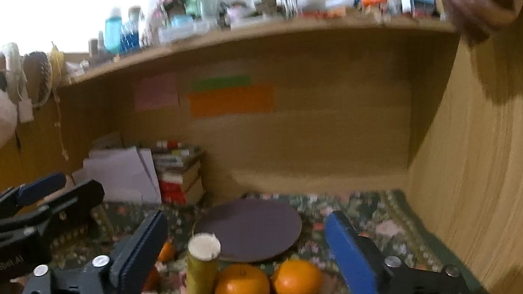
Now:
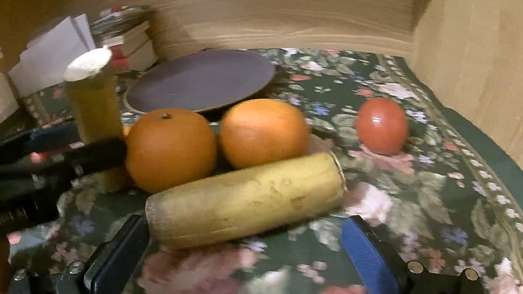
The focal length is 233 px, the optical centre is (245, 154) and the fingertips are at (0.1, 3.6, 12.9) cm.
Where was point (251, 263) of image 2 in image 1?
out of view
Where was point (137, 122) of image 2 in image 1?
[224, 272]
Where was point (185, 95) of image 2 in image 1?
[237, 240]
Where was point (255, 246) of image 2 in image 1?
out of view
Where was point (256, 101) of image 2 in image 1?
[293, 262]
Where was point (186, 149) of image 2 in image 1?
[257, 292]
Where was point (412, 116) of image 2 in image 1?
[396, 250]
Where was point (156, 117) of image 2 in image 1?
[236, 272]
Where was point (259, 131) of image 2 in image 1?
[297, 284]
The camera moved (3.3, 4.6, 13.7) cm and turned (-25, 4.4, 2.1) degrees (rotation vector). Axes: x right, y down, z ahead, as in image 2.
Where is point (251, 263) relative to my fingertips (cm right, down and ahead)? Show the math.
In image 1: out of view, so can't triangulate
Depth: about 11.2 cm
Right of the camera: about 0.3 cm
Down from the camera: about 5.7 cm
From the fingertips = (right, down, depth) - fingertips = (0.3, 5.7, 11.2) - (0.1, 3.6, 12.9) = (0.2, 2.1, -1.7) cm
If I closed now, would that point be between the fingertips? maybe
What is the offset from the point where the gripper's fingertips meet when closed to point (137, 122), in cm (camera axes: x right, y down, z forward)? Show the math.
In image 1: (224, 272)
Lens distortion: too large to triangulate
Depth: about 14.4 cm
Right of the camera: about -7.3 cm
Down from the camera: about -2.2 cm
From the fingertips = (right, down, depth) - fingertips = (-7.3, -2.2, 14.4) - (0.1, 3.6, 12.9) = (-7.4, -5.8, 1.5) cm
If I closed now, would that point be between the fingertips? no
